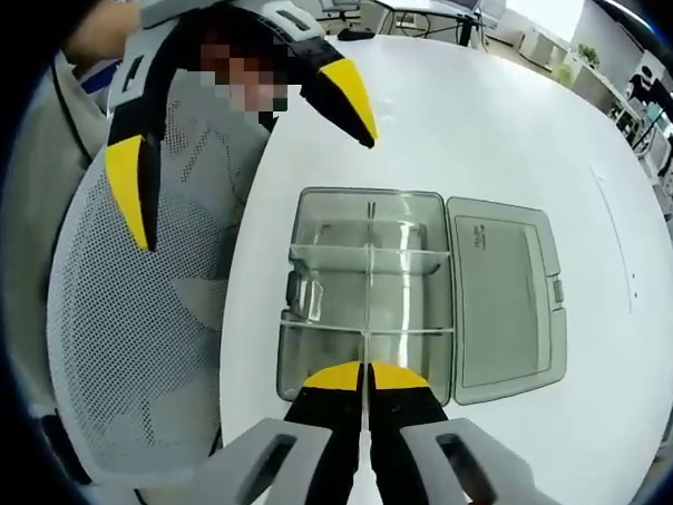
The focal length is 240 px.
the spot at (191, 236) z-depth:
221 mm
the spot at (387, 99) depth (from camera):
300 mm
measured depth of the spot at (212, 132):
227 mm
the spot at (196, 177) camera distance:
225 mm
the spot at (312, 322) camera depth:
193 mm
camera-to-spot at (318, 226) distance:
225 mm
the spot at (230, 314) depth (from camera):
206 mm
